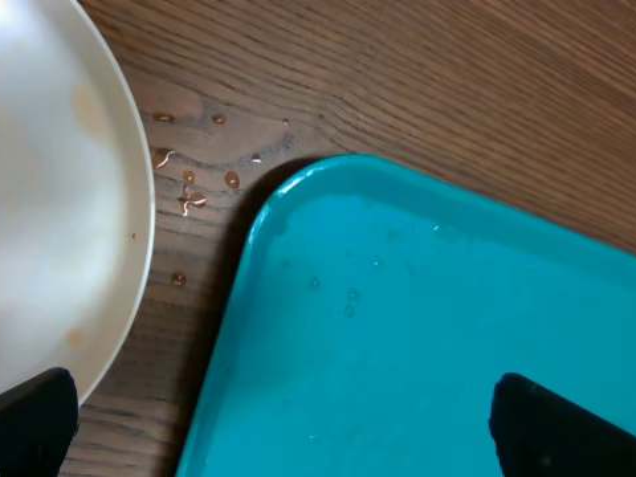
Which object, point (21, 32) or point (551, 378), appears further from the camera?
point (551, 378)

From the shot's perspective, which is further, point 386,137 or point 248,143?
point 386,137

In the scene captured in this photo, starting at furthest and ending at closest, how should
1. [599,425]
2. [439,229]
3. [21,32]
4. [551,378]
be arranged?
[551,378] → [439,229] → [21,32] → [599,425]

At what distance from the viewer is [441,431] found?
22.6 cm

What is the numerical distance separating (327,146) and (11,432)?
0.496 feet

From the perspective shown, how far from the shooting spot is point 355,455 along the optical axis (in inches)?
8.11

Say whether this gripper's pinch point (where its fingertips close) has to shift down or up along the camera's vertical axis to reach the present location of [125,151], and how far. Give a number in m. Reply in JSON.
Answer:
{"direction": "up", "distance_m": 0.064}

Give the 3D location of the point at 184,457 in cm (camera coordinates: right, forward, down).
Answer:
(-5.3, 16.6, 8.7)

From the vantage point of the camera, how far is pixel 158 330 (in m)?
0.166

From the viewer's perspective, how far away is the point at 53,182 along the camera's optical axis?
0.141 meters

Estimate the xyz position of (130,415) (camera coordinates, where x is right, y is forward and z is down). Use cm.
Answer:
(-7.5, 16.4, 7.0)

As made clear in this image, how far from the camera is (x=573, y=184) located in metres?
0.251

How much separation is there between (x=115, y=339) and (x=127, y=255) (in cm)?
3.0

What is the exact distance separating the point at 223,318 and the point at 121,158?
71mm

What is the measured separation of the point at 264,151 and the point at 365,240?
6.0 centimetres

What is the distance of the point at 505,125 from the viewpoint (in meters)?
0.227

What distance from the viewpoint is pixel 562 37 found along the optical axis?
237 millimetres

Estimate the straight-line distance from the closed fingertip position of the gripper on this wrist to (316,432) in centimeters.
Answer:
11.5

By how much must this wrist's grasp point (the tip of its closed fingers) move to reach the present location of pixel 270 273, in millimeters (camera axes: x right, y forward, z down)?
(-12, 85, -19)

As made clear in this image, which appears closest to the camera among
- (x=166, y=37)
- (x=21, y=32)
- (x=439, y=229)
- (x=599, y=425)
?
(x=599, y=425)

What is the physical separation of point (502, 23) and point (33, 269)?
237 millimetres

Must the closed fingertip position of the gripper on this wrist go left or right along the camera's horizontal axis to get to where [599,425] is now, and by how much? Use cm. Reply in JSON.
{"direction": "right", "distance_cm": 5.4}

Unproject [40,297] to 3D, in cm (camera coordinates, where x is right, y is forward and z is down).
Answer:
(-9.7, 14.2, 2.1)

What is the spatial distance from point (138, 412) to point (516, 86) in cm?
23.5

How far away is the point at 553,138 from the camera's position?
9.51 inches

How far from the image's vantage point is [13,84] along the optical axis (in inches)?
5.26

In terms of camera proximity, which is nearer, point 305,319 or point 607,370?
point 305,319
